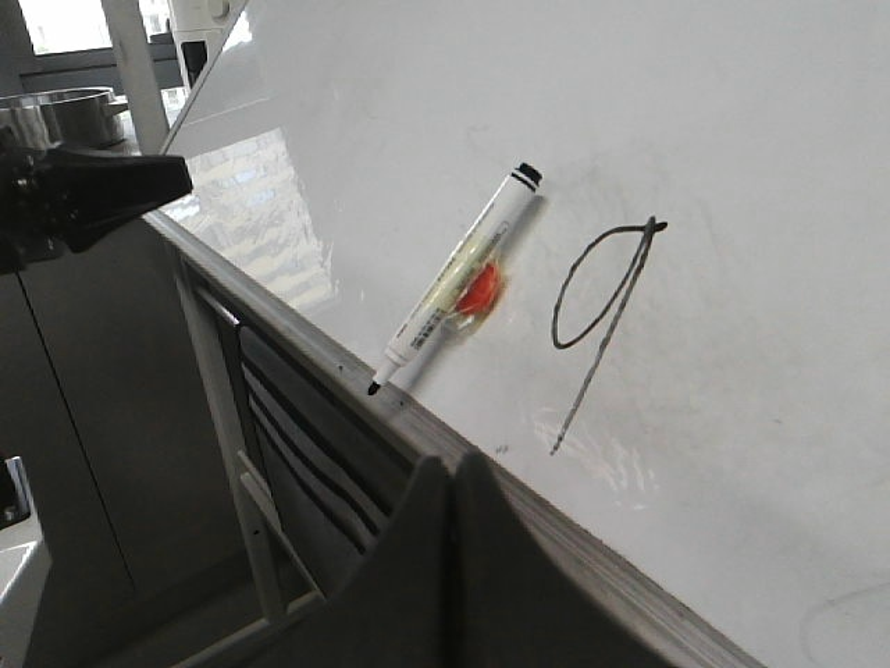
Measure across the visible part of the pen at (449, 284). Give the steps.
Actual size ≈ 13.9 cm
Opposite edges: (370, 395), (533, 168)
Size in the image = √((533 - 370)² + (395 - 168)²) = 279 px
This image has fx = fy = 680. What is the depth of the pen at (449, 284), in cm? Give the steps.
Depth = focal length × actual size / size in the image = 680 × 13.9 / 279 = 33.9 cm
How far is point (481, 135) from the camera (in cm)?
39.9
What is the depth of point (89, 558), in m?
1.166
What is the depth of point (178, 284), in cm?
90.8
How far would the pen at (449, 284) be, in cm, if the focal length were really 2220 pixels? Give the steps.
Depth = focal length × actual size / size in the image = 2220 × 13.9 / 279 = 110.6 cm
